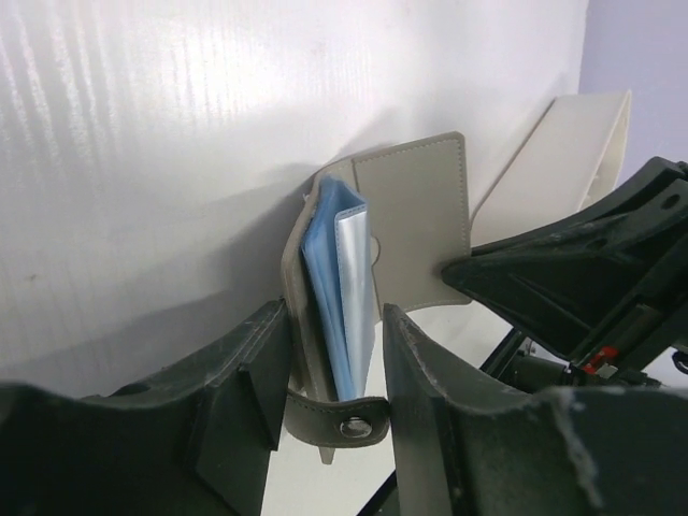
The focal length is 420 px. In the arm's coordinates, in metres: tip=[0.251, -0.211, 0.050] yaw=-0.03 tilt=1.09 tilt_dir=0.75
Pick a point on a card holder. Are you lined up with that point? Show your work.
Card holder: pixel (412, 183)
Spot straight below the gripper: (325, 304)
Error right in the image ≈ 0.086 m
Error up in the image ≈ 0.041 m
Image right, in the arm's axes = (cos(yaw), sin(yaw)) = (cos(-0.03), sin(-0.03)) = (1.000, -0.030)
Image up, in the arm's axes = (-sin(yaw), cos(yaw)) = (0.030, 1.000)
Move = error right * image right + error up * image up = 0.086 * (1.000, -0.030) + 0.041 * (0.030, 1.000) = (0.087, 0.038) m
Goal = tip + move = (0.251, -0.211) + (0.087, 0.038) = (0.338, -0.173) m
Length of the move = sqrt(0.087^2 + 0.038^2) = 0.095 m
Lined up (within 0.02 m)? 0.095 >= 0.02, so no
